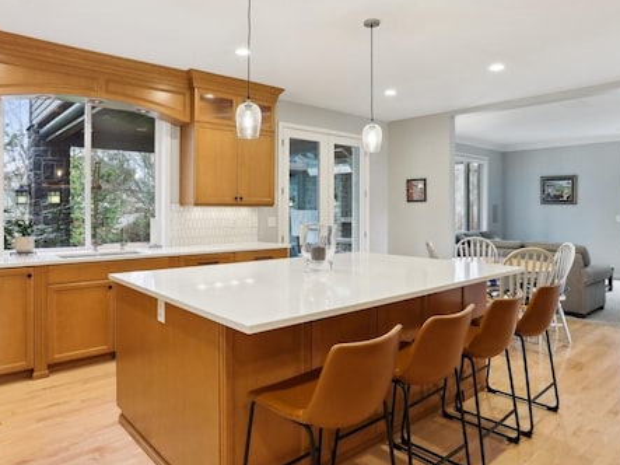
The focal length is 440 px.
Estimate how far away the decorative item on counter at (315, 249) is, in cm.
275.4
